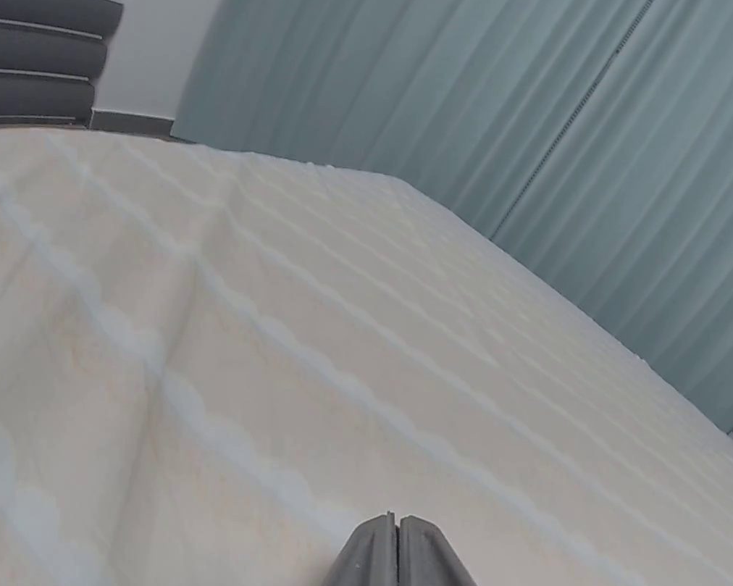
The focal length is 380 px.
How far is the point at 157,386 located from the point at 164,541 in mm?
68

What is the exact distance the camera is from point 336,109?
149.3 centimetres

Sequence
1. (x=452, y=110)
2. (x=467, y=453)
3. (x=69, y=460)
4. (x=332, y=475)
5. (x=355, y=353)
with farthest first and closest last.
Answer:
(x=452, y=110), (x=355, y=353), (x=467, y=453), (x=332, y=475), (x=69, y=460)

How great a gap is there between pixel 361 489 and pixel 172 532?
0.081 meters

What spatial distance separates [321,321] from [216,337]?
0.079 meters

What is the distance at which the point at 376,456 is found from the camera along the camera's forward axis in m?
0.174

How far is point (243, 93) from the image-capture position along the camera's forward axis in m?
1.683

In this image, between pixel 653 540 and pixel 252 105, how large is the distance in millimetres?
1979

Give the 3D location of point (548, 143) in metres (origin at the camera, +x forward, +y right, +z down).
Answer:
(1.181, 0.618, -0.531)

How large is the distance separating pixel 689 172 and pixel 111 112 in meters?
2.461

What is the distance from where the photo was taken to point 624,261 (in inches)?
45.01

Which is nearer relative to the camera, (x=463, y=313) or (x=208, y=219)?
(x=208, y=219)

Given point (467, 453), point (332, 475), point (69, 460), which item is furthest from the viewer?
point (467, 453)

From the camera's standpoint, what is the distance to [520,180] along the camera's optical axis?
1244 millimetres

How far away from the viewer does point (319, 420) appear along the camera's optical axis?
0.581 feet

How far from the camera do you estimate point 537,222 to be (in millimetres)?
1246

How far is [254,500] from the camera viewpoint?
12.6 cm

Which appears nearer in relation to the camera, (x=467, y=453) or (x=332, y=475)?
(x=332, y=475)

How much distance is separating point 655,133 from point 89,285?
4.907 ft

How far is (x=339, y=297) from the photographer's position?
299 mm

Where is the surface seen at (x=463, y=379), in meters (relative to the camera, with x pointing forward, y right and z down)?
(0.284, 0.076, 0.067)

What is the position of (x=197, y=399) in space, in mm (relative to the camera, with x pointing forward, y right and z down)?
(153, -74, 45)

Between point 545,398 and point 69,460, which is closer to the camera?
point 69,460
